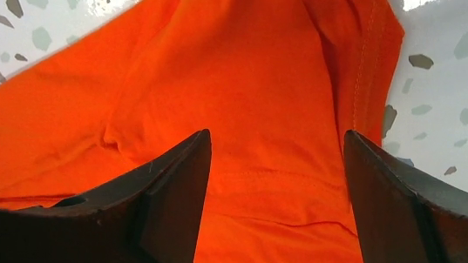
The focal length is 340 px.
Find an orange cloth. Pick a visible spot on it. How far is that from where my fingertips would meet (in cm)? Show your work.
Where the fingertips would meet: pixel (276, 139), depth ≈ 14.9 cm
Orange cloth: pixel (267, 48), depth ≈ 19.3 cm
Forward = object depth - fingertip depth = 19.3 - 14.9 = 4.4 cm
Right of the fingertips ≈ -0.5 cm
Down from the fingertips ≈ -4.6 cm
Straight-line distance = sqrt(forward^2 + right^2 + down^2) = sqrt(4.4^2 + (-0.5)^2 + (-4.6)^2) = 6.4 cm
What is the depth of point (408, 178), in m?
0.091
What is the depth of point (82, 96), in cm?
25.4
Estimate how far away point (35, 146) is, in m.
0.295
